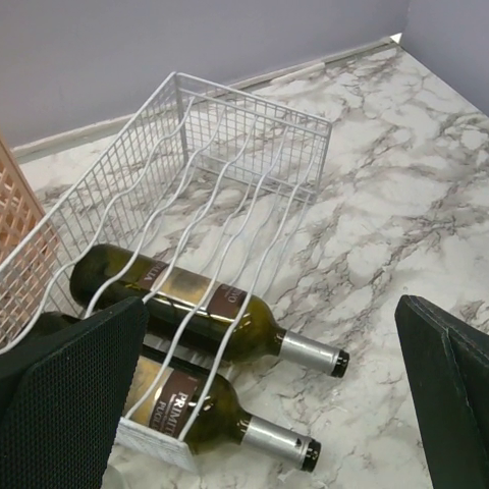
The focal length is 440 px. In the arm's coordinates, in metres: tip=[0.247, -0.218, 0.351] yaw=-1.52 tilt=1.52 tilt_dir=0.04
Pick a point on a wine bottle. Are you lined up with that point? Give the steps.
Wine bottle: pixel (223, 423)
Where the gripper would land if it went straight down: (244, 481)
Error right in the picture ≈ -0.022 m
Error up in the picture ≈ 0.035 m
Picture right, in the arm's axes = (cos(yaw), sin(yaw)) = (cos(-1.52), sin(-1.52)) = (0.051, -0.999)
Picture up, in the arm's axes = (-sin(yaw), cos(yaw)) = (0.999, 0.051)
Move = error right × picture right + error up × picture up = -0.022 × (0.051, -0.999) + 0.035 × (0.999, 0.051) = (0.034, 0.024) m
New position = tip + move = (0.247, -0.218) + (0.034, 0.024) = (0.281, -0.194) m
Length of the move = √(0.034² + 0.024²) = 0.042 m
Lined up (within 0.02 m)? 0.042 ≥ 0.02, so no
